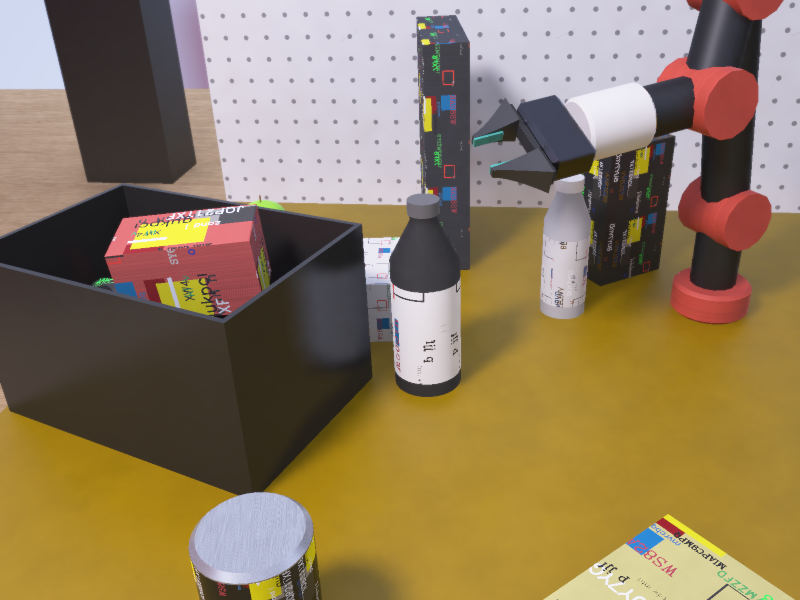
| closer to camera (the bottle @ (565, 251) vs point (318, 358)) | point (318, 358) |
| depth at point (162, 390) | 0.644 m |
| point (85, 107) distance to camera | 3.612 m |
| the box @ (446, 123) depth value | 0.925 m |
